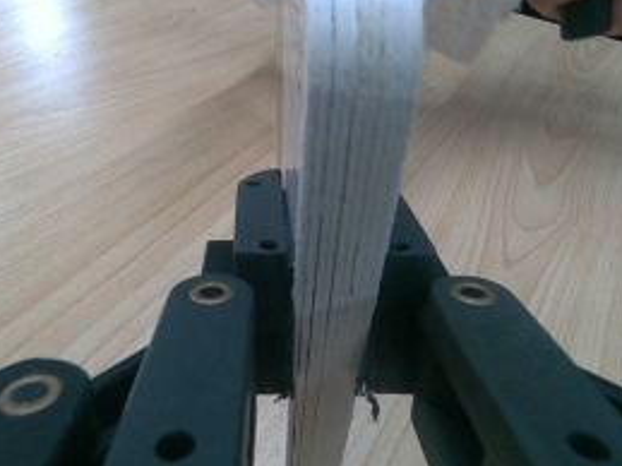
Operator: Say how far the surface at (176,202) is from the light wooden tabletop at (10,176). I need it in mm. Digits only. (Use 'absent' if it's out of view.)
Robot: 74
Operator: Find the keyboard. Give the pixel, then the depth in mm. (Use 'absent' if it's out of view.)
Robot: absent
Operator: The surface at (260,68) closer than the surface at (522,166)? Write 1 for yes and 0 for no.
Robot: 0
